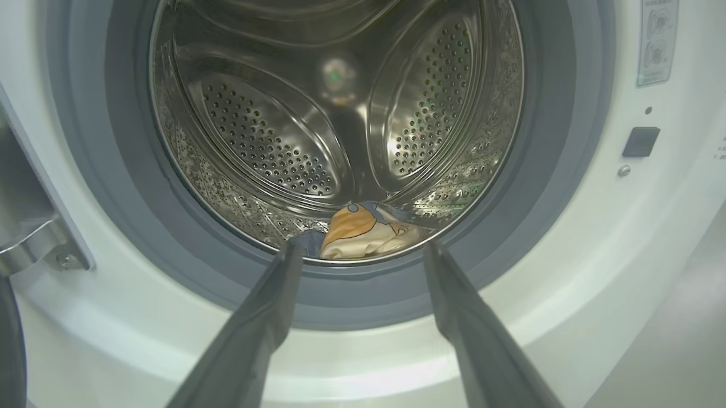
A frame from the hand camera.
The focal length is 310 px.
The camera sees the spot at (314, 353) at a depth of 0.282 m.
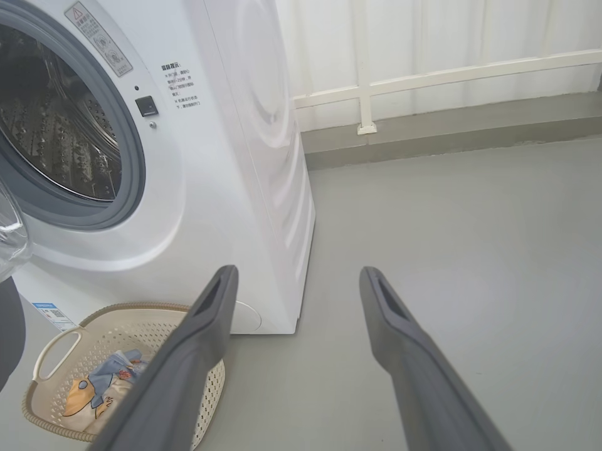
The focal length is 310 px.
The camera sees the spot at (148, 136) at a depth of 0.402 m.
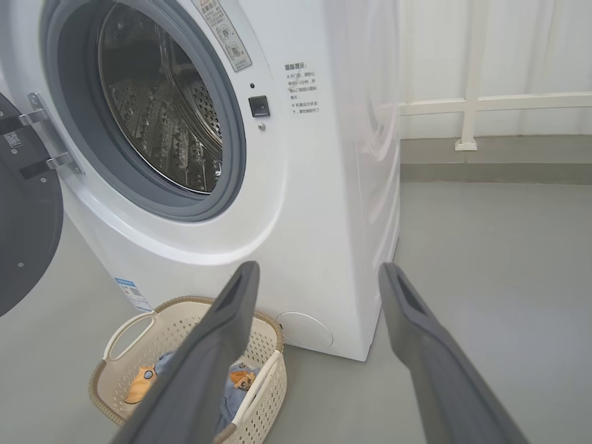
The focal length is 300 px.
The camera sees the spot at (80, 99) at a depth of 0.505 m.
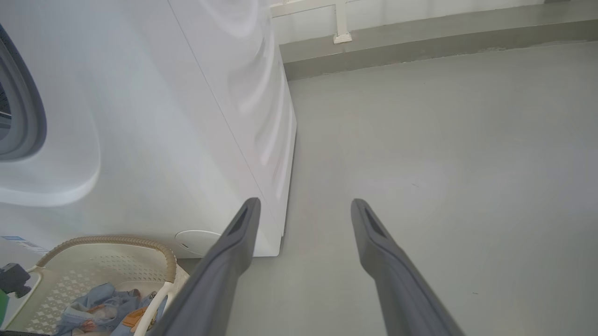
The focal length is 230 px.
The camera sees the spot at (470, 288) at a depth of 0.356 m.
